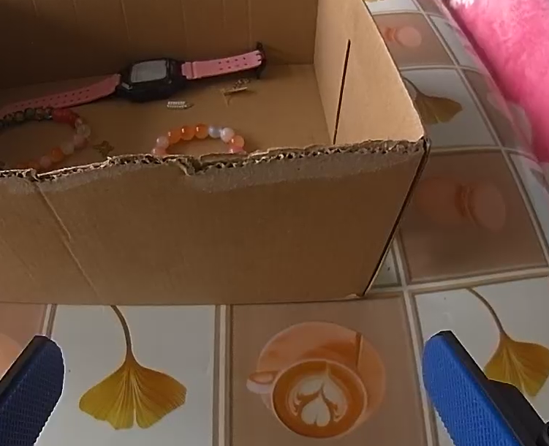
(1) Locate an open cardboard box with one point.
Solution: [123, 235]
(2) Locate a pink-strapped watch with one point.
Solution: [153, 74]
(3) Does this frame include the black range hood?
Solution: No.
